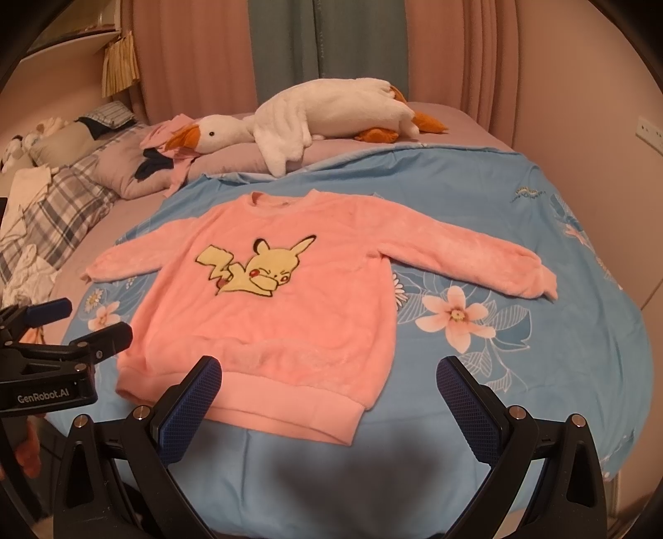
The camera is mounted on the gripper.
Estimate the distance between the camera and the point at (504, 279). Measure in centimeters. A rough figure will do.
Answer: around 33 cm
Give the depth of the point at (249, 258) relative to the camera. Measure in centimeters. A rough figure will do.
Answer: around 40 cm
I want the one farther from the camera, the point at (273, 423) or the point at (342, 349).
Answer: the point at (342, 349)
How far from the camera would you say the point at (213, 138) is? Measure in centimeters. A rough figure will do.
Answer: around 64 cm
Find the distance between the point at (382, 439) and the camera. Measure in centimeters. A rough figure will do.
Answer: around 21 cm
